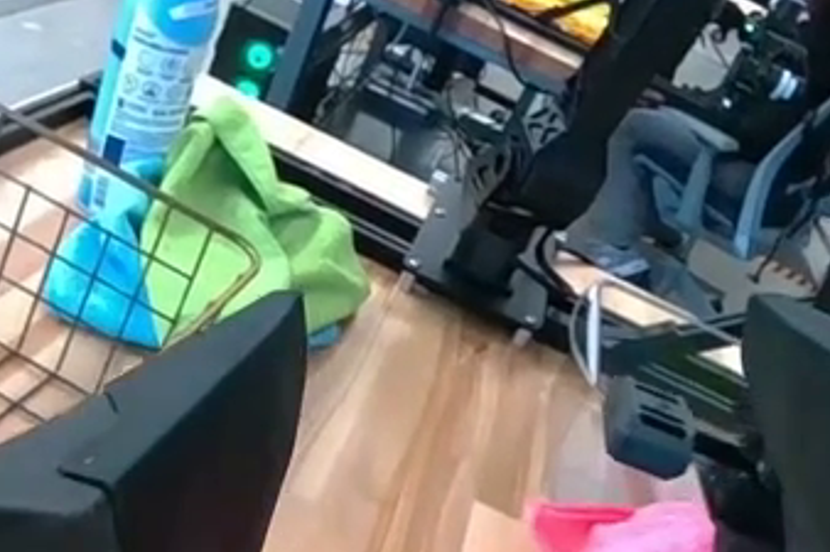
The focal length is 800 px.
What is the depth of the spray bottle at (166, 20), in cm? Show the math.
True size ≈ 5.6 cm
Opposite edges: (123, 8), (211, 33)
Size in pixels = √((211 − 123)² + (33 − 8)²) = 91 px
Depth = focal length × true size ÷ size in pixels = 800 × 5.6 ÷ 91 = 49.2 cm
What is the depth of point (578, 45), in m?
1.688
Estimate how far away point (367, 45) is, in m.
2.712
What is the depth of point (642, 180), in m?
2.521
